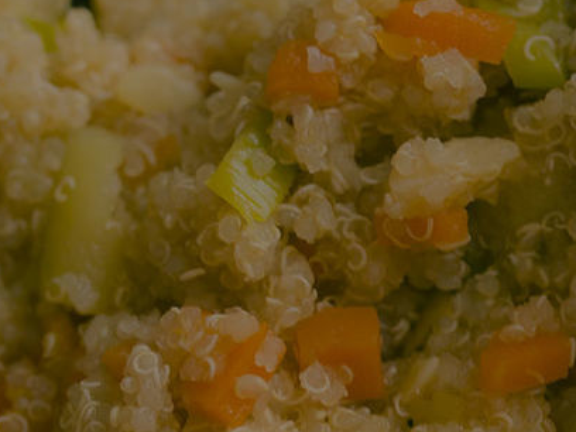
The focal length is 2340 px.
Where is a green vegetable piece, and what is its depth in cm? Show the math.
Position in the image: (84, 225)
Opposite edges: (76, 311), (95, 127)
Size in pixels = √((95 − 76)² + (311 − 127)²) = 185 px
Actual size ≈ 2.0 cm
Depth = focal length × actual size ÷ size in pixels = 2340 × 2.0 ÷ 185 = 25.3 cm
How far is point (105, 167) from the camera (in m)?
0.251
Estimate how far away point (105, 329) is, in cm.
24.4
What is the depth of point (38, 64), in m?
0.257
